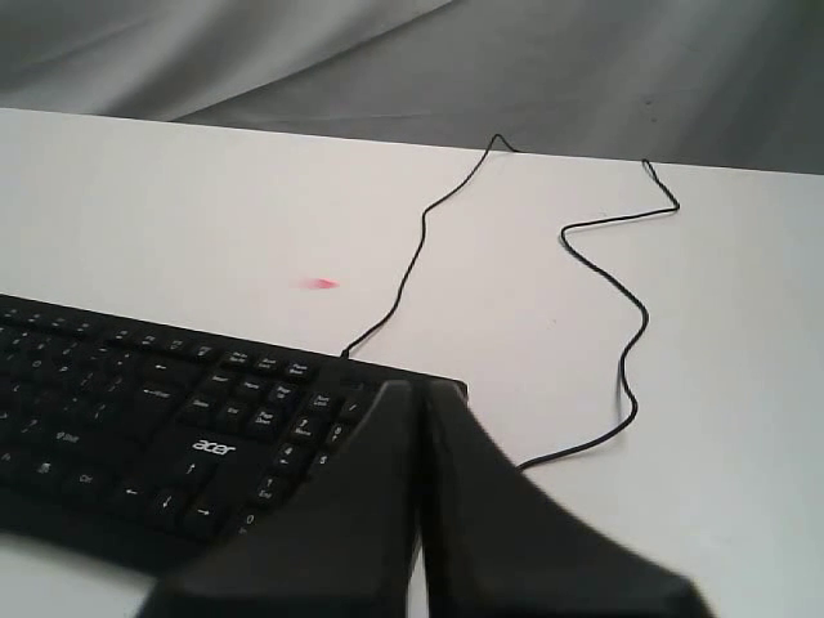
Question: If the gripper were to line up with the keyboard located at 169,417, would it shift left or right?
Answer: The keyboard located at 169,417? left.

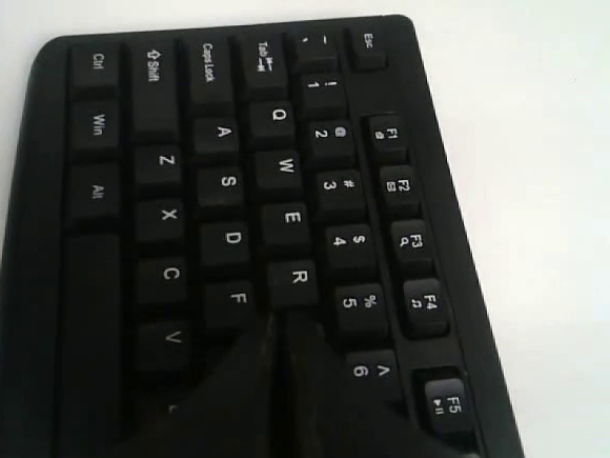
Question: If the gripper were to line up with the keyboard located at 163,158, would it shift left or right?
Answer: The keyboard located at 163,158? left.

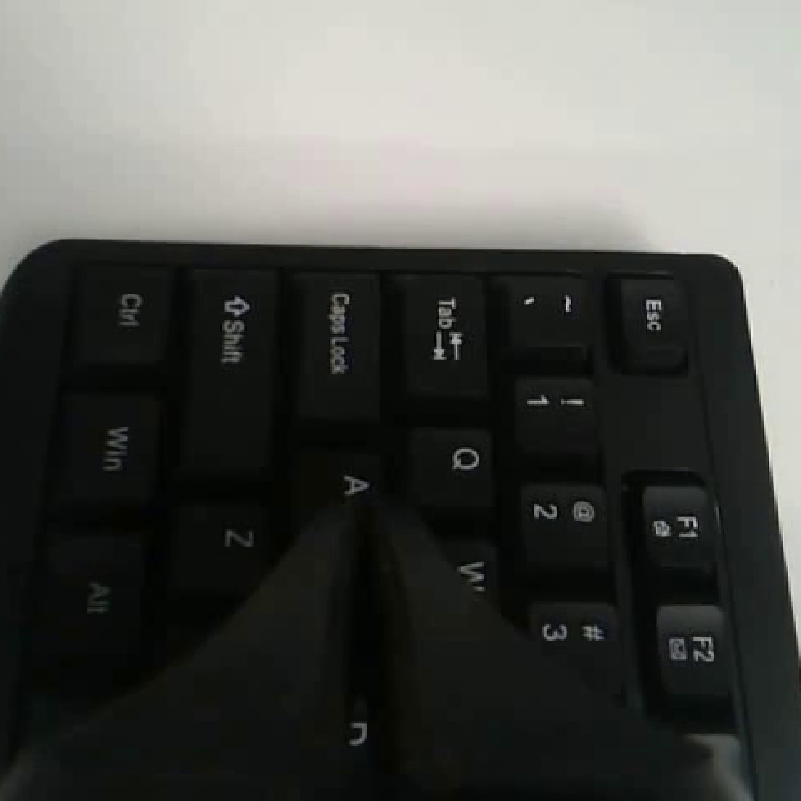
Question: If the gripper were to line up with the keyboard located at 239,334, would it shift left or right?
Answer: The keyboard located at 239,334? left.

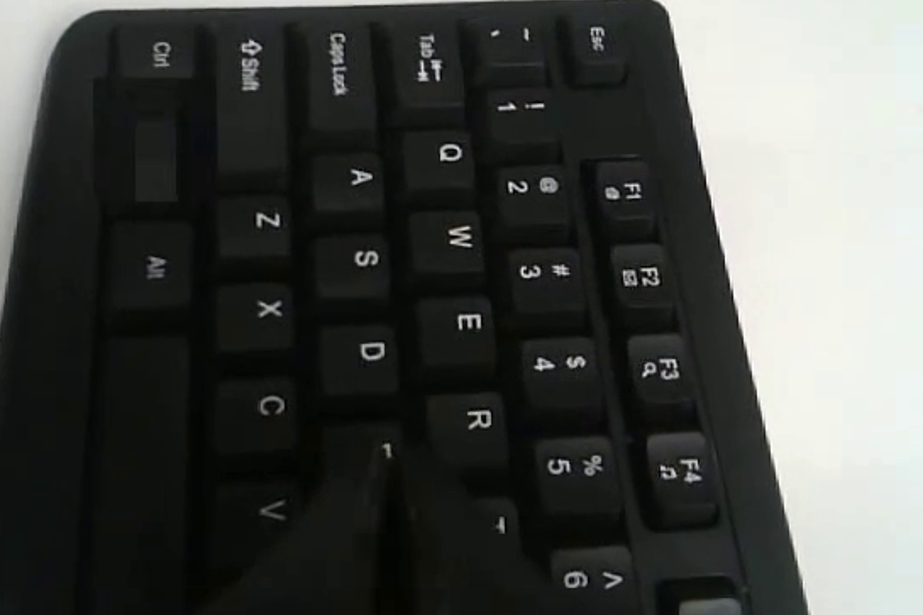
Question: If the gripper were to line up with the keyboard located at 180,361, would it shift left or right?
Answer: The keyboard located at 180,361? left.

